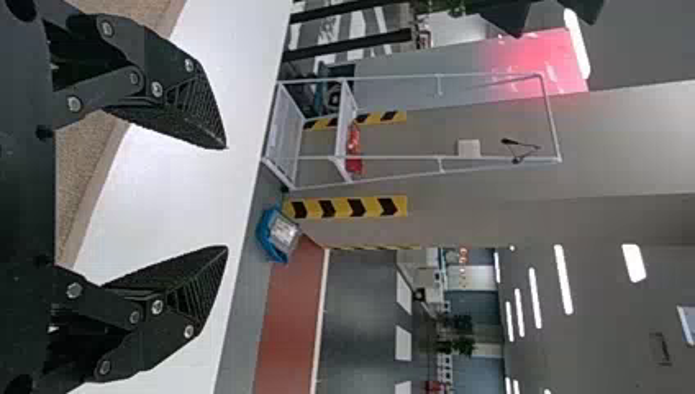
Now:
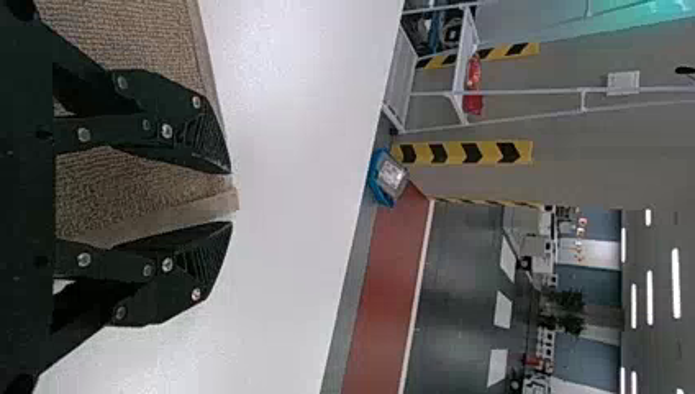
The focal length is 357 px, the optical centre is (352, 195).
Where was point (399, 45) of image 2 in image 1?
[286, 109]
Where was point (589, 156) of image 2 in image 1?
[450, 208]
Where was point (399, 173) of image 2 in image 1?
[291, 229]
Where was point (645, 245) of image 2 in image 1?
[511, 266]
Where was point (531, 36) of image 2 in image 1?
[400, 105]
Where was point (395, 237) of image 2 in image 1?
[292, 290]
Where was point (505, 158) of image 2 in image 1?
[385, 212]
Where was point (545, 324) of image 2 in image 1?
[442, 349]
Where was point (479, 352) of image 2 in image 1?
[384, 388]
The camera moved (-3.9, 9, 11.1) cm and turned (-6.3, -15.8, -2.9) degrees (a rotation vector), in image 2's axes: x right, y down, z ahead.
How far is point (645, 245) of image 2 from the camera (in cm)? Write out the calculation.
Same point in image 1: (511, 266)
Lens distortion: small
With the camera's turn undone = (511, 266) rotated by (6.3, 15.8, 2.9) degrees = (641, 247)
Disparity in x = 641 - 645 = -4 px, too small to triangulate
Estimated depth ≈ 867.8 cm
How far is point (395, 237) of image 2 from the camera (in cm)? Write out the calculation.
Same point in image 1: (292, 290)
Lens distortion: small
With the camera's turn undone = (292, 290) rotated by (6.3, 15.8, 2.9) degrees = (388, 248)
Disparity in y = 248 - 237 = 11 px
Pixels from centre = 248 - 195 = 53 px
Depth = (focal length × move down - pixels from centre × move ahead) / disparity = (357 × 9 - 53 × 11.1) / 11 = (3213 - 588.3) / 11 = 2624.7 / 11 = 238.6 cm
